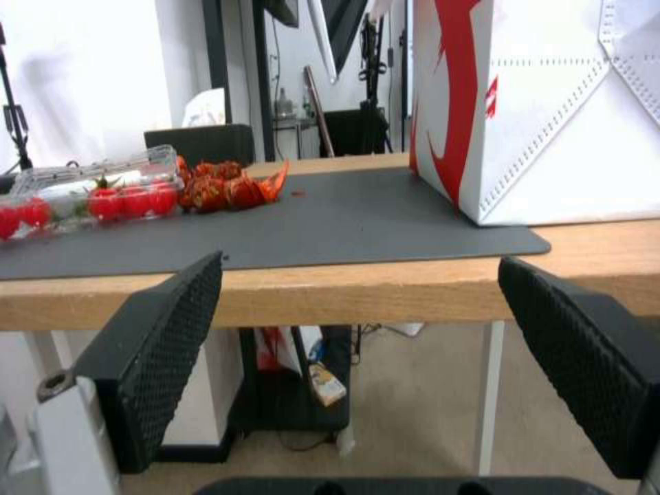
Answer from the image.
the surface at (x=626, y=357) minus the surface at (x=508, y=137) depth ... -180 mm.
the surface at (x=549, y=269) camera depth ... 196 mm.
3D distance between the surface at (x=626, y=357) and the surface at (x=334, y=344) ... 1451 mm.
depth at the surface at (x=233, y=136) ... 769 mm.
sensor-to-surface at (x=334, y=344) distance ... 1488 mm.
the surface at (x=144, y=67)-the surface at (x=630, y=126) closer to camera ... The surface at (x=630, y=126).
